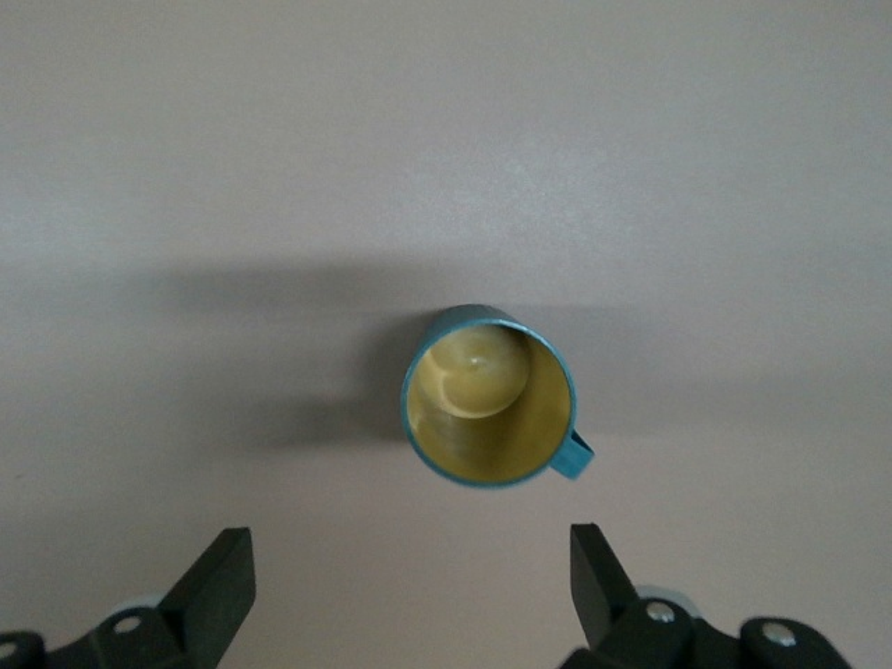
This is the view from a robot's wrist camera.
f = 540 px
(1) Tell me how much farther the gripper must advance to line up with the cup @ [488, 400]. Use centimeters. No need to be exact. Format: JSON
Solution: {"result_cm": 18}
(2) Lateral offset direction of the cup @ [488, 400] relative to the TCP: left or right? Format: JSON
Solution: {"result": "right"}
